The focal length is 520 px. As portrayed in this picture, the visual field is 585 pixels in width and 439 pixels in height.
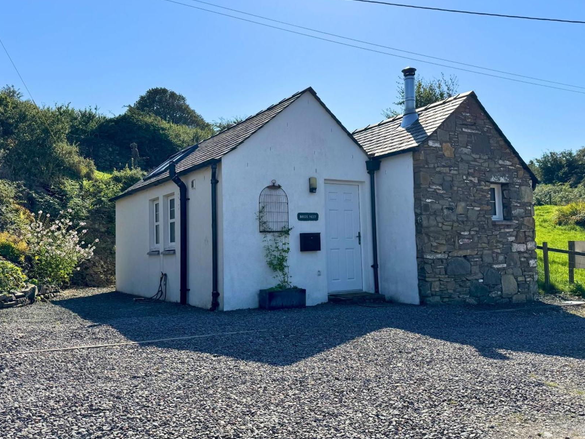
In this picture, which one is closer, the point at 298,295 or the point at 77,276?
the point at 298,295

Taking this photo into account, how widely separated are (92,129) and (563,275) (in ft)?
76.8

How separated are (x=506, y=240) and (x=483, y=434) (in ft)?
29.5

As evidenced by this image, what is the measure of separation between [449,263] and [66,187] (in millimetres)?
14802

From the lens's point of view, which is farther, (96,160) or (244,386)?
(96,160)

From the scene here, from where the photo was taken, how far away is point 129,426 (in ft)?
12.8

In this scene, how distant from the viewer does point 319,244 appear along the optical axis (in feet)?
35.2

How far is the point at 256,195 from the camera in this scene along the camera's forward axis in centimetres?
1028

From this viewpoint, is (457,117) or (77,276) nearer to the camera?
(457,117)

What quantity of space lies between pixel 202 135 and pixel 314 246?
23.7 meters

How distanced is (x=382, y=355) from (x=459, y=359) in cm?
88

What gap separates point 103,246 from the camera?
18.3 metres

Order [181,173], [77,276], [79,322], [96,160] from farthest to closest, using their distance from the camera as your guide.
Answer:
[96,160] → [77,276] → [181,173] → [79,322]

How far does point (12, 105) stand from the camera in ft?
69.5

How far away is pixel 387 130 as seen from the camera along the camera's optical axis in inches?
511

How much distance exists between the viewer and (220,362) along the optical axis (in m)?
5.82

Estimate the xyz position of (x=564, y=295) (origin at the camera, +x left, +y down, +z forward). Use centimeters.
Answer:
(-674, 188, 1292)

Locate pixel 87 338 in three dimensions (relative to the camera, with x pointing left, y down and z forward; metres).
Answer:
(2.86, 1.65, 7.31)

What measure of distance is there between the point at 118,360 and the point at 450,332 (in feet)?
15.5

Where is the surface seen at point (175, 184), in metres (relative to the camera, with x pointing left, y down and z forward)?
(2.65, -0.80, 11.83)

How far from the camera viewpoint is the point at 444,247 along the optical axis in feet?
36.0

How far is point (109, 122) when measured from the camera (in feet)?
96.3

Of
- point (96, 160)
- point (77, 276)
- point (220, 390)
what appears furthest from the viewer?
point (96, 160)
